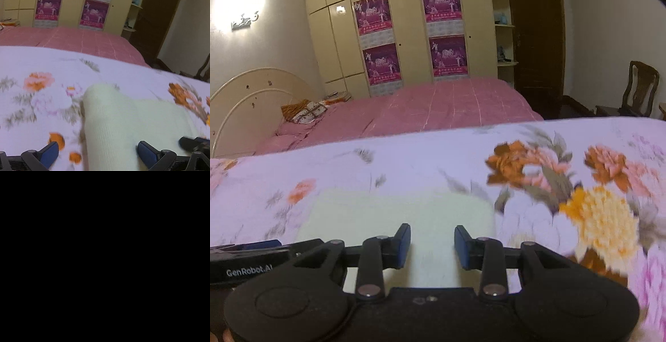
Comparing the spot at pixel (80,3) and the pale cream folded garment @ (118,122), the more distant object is the spot at pixel (80,3).
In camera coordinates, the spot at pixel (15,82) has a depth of 22.2 centimetres.
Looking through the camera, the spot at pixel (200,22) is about 213.2 centimetres away.
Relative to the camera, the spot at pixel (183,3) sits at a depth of 251.0 centimetres.
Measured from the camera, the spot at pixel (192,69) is 238.1 centimetres away.
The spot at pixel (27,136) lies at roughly 15.1 centimetres from the camera.
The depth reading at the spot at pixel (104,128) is 13.6 centimetres.
